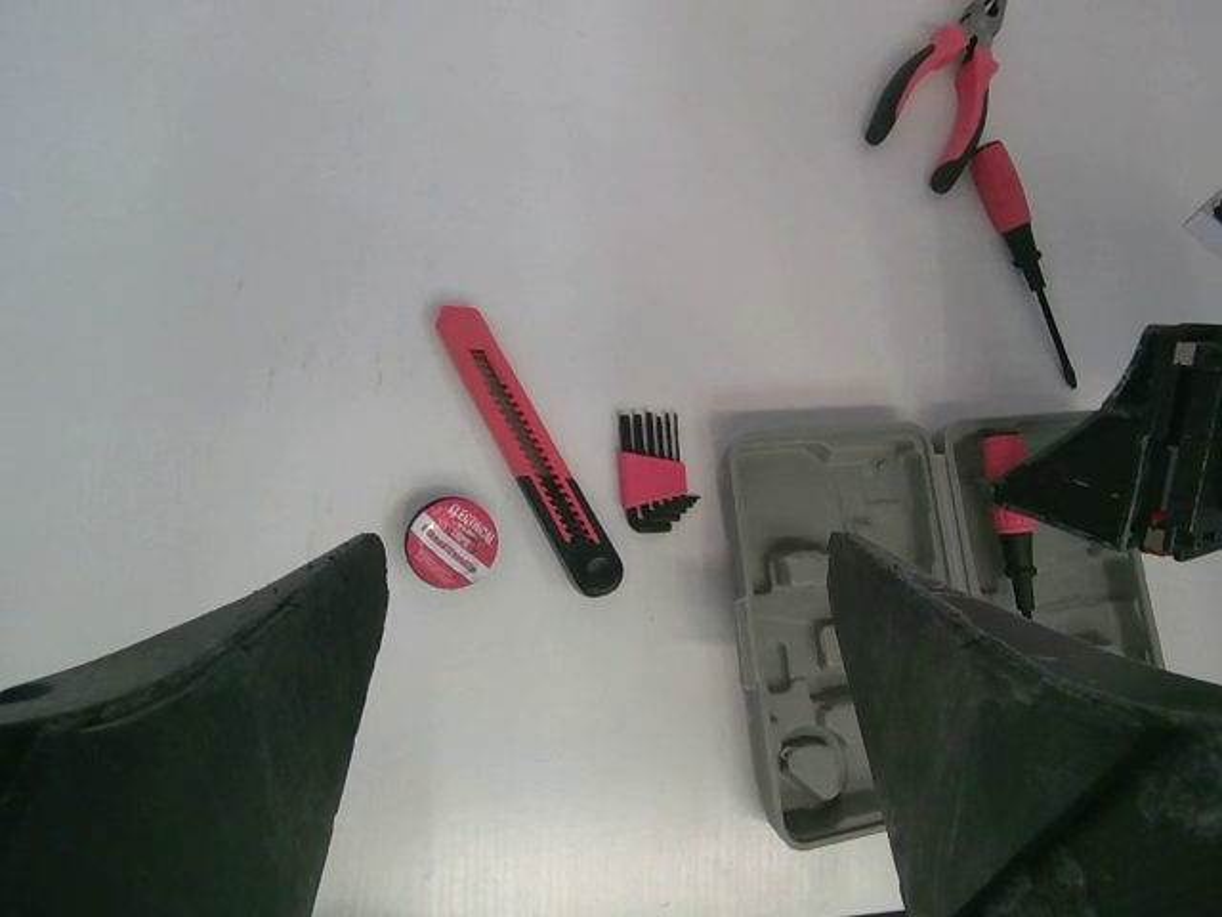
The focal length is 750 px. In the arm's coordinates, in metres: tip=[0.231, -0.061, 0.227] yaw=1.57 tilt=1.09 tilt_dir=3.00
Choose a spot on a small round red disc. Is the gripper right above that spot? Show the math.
Small round red disc: pixel (451, 543)
Spot straight below the gripper: (498, 585)
Error right in the image ≈ -0.023 m
Error up in the image ≈ 0.018 m
Image right, in the arm's axes = (cos(yaw), sin(yaw)) = (cos(1.57), sin(1.57)) = (0.001, 1.000)
Image up, in the arm's axes = (-sin(yaw), cos(yaw)) = (-1.000, 0.001)
Move = error right × image right + error up × image up = -0.023 × (0.001, 1.000) + 0.018 × (-1.000, 0.001) = (-0.018, -0.023) m
Target = tip + move = (0.231, -0.061) + (-0.018, -0.023) = (0.213, -0.084) m
Distance to move = √((-0.018)² + (-0.023)²) = 0.029 m
Lined up (within 0.02 m)? 0.029 ≥ 0.02, so no
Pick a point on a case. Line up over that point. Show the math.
Case: pixel (875, 482)
Spot straight below the gripper: (498, 585)
Error right in the image ≈ 0.206 m
Error up in the image ≈ 0.054 m
Image right, in the arm's axes = (cos(yaw), sin(yaw)) = (cos(1.57), sin(1.57)) = (0.001, 1.000)
Image up, in the arm's axes = (-sin(yaw), cos(yaw)) = (-1.000, 0.001)
Move = error right × image right + error up × image up = 0.206 × (0.001, 1.000) + 0.054 × (-1.000, 0.001) = (-0.054, 0.206) m
Target = tip + move = (0.231, -0.061) + (-0.054, 0.206) = (0.177, 0.145) m
Distance to move = √((-0.054)² + 0.206²) = 0.213 m
Already lined up (within 0.02 m)? 0.213 ≥ 0.02, so no
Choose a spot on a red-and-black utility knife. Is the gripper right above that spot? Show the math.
Red-and-black utility knife: pixel (566, 516)
Spot straight below the gripper: (498, 585)
Error right in the image ≈ 0.030 m
Error up in the image ≈ 0.031 m
Image right, in the arm's axes = (cos(yaw), sin(yaw)) = (cos(1.57), sin(1.57)) = (0.001, 1.000)
Image up, in the arm's axes = (-sin(yaw), cos(yaw)) = (-1.000, 0.001)
Move = error right × image right + error up × image up = 0.030 × (0.001, 1.000) + 0.031 × (-1.000, 0.001) = (-0.031, 0.030) m
Target = tip + move = (0.231, -0.061) + (-0.031, 0.030) = (0.200, -0.031) m
Distance to move = √((-0.031)² + 0.030²) = 0.043 m
Lined up (within 0.02 m)? 0.043 ≥ 0.02, so no
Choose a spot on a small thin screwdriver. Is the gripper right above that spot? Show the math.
Small thin screwdriver: pixel (995, 172)
Spot straight below the gripper: (498, 585)
Error right in the image ≈ 0.301 m
Error up in the image ≈ 0.250 m
Image right, in the arm's axes = (cos(yaw), sin(yaw)) = (cos(1.57), sin(1.57)) = (0.001, 1.000)
Image up, in the arm's axes = (-sin(yaw), cos(yaw)) = (-1.000, 0.001)
Move = error right × image right + error up × image up = 0.301 × (0.001, 1.000) + 0.250 × (-1.000, 0.001) = (-0.250, 0.301) m
Target = tip + move = (0.231, -0.061) + (-0.250, 0.301) = (-0.019, 0.240) m
Distance to move = √((-0.250)² + 0.301²) = 0.391 m
Lined up (within 0.02 m)? 0.391 ≥ 0.02, so no
